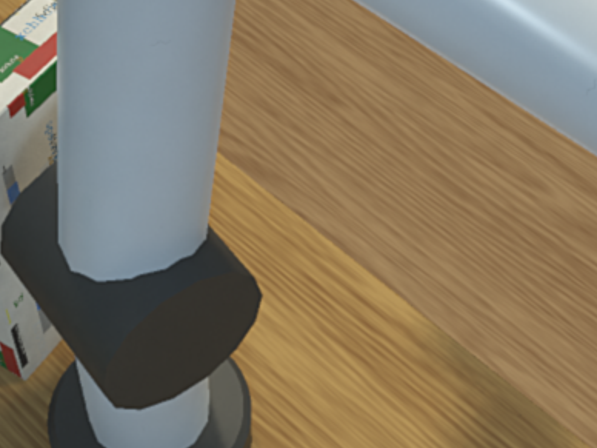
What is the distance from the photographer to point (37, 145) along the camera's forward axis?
21.64 inches

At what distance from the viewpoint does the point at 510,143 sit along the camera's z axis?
181.1 cm

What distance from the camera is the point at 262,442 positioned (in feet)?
2.062

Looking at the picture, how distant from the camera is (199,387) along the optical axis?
56.0 cm

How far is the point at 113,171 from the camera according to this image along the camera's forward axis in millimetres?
423

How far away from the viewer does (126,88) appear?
1.291ft
